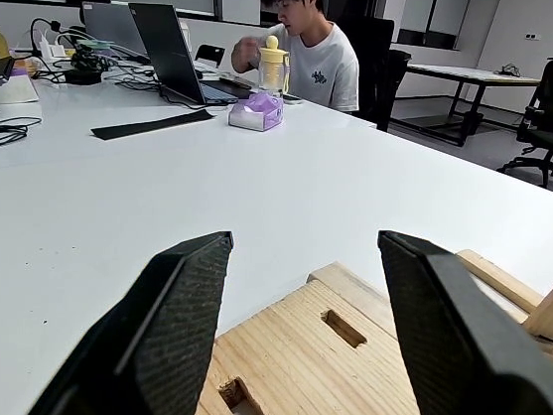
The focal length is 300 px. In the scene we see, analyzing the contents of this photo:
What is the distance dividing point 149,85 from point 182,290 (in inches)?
45.05

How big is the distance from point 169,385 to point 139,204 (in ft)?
1.25

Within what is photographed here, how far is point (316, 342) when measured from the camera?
0.683ft

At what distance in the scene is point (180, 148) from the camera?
1.942 feet

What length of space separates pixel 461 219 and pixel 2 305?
20.73 inches

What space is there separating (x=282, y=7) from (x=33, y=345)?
1.08m

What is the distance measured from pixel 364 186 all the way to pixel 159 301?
47.7cm

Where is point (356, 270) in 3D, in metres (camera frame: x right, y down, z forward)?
(0.087, 0.068, 0.317)

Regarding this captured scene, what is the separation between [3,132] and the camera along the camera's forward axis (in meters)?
0.59

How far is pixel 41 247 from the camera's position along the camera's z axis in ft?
1.05

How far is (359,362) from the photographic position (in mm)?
196

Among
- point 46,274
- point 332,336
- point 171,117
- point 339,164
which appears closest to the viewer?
point 332,336

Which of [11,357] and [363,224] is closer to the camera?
[11,357]

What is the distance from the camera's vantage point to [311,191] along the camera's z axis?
18.66 inches

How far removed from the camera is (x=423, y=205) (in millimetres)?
458

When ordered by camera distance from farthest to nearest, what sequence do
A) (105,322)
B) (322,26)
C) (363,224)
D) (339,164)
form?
(322,26) > (339,164) > (363,224) > (105,322)

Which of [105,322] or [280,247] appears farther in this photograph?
[280,247]

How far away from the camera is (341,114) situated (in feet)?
3.12

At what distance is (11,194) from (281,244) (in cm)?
35.2

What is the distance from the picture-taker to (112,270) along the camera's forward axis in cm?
29.6

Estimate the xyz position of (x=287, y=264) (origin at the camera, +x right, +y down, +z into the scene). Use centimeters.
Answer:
(1.2, 6.1, 31.9)

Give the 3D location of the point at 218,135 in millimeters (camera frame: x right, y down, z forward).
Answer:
(-125, -158, 677)

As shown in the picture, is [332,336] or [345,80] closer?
[332,336]
